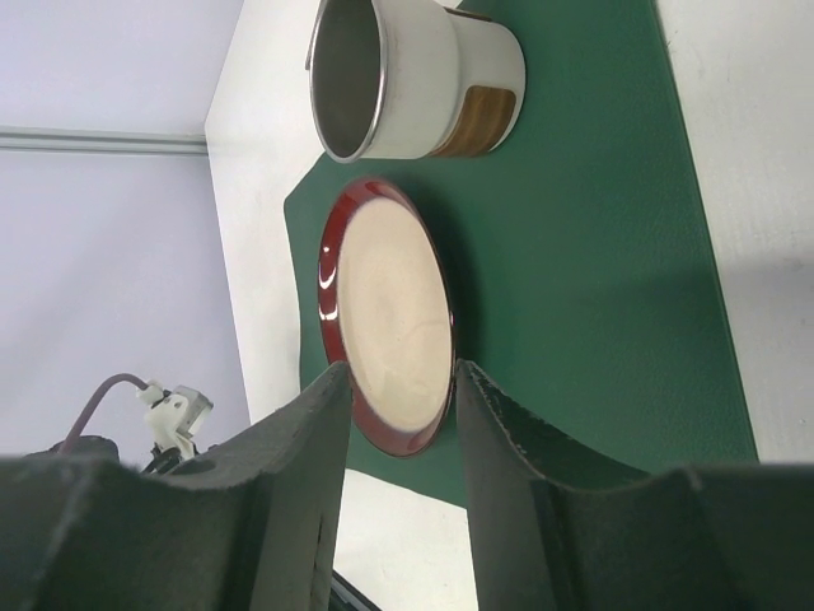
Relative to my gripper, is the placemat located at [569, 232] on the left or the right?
right
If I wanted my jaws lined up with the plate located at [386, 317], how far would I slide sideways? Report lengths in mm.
left 16 mm
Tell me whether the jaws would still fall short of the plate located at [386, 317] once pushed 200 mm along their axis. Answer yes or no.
no
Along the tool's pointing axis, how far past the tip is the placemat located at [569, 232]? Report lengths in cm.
9.4 cm
